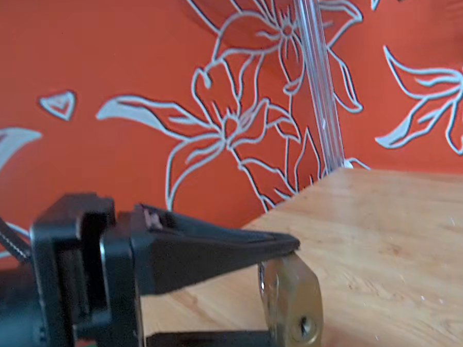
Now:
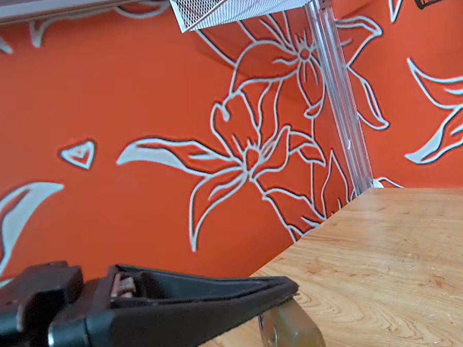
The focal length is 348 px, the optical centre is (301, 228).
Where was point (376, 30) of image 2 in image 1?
[357, 16]
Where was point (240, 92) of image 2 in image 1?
[222, 61]
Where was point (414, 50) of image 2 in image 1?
[390, 39]
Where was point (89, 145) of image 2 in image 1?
[69, 96]
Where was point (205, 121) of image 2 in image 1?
[186, 85]
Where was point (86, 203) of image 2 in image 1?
[64, 154]
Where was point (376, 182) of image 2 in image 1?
[346, 162]
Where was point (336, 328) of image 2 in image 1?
hidden
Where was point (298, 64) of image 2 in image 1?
[281, 39]
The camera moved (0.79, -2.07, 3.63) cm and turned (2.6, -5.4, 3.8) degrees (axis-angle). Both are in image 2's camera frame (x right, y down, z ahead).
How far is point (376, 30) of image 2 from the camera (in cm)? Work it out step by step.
In image 1: (357, 16)
Lens distortion: small, but non-square pixels can throw off triangulation
Depth ≈ 62.4 cm
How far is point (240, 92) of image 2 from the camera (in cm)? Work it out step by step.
In image 1: (222, 61)
Lens distortion: small, but non-square pixels can throw off triangulation
Depth ≈ 60.0 cm
